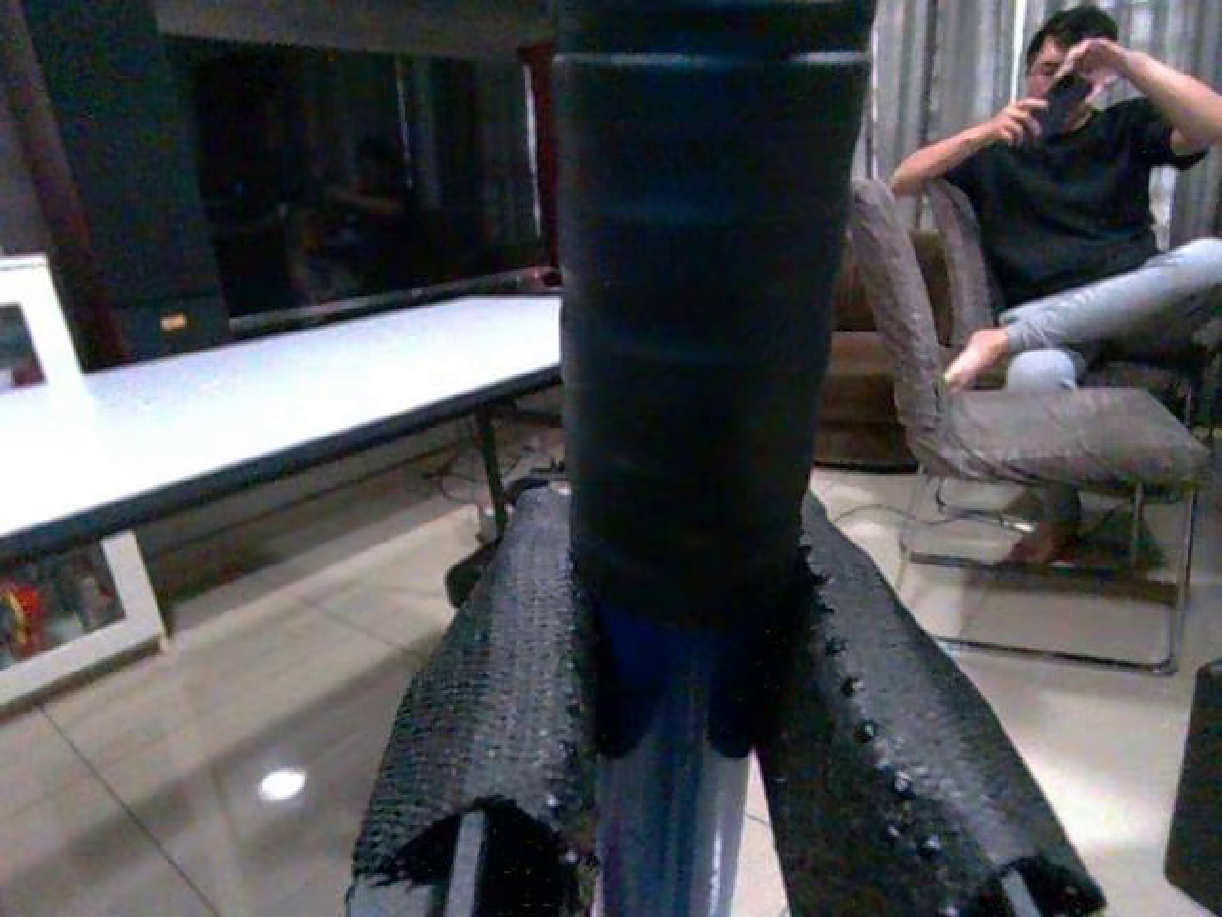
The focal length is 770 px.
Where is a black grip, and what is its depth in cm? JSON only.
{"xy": [715, 419], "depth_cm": 6.1}
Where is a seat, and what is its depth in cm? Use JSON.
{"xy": [1096, 440], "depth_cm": 119.7}
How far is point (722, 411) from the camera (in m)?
0.061
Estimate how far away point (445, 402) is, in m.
0.750
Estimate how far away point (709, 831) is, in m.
0.093
